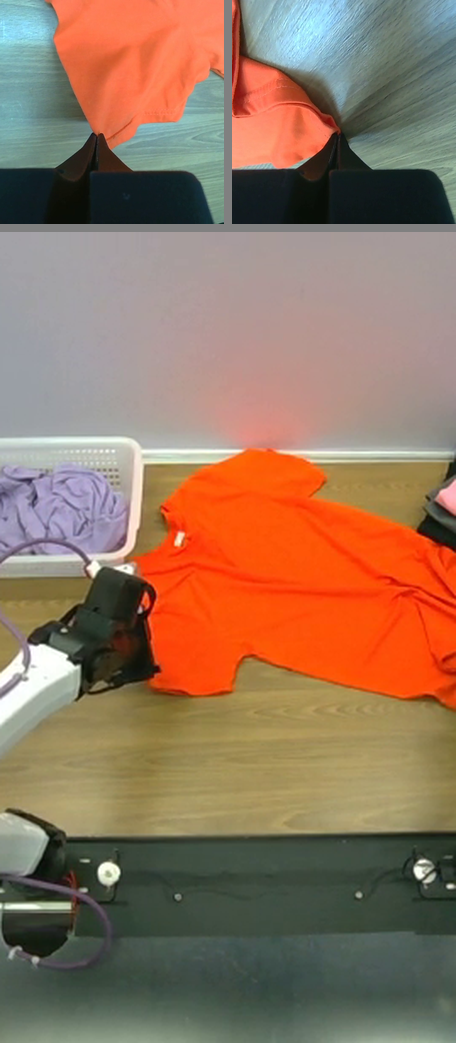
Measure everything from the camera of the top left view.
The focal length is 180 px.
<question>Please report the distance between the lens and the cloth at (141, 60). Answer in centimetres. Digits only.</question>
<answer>20</answer>
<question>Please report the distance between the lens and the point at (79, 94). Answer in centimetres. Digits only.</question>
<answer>18</answer>
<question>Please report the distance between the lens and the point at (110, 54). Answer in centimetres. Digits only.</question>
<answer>19</answer>
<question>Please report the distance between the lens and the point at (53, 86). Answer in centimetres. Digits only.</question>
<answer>18</answer>
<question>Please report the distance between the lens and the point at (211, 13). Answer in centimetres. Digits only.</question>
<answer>21</answer>
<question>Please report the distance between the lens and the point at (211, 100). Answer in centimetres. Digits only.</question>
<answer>25</answer>
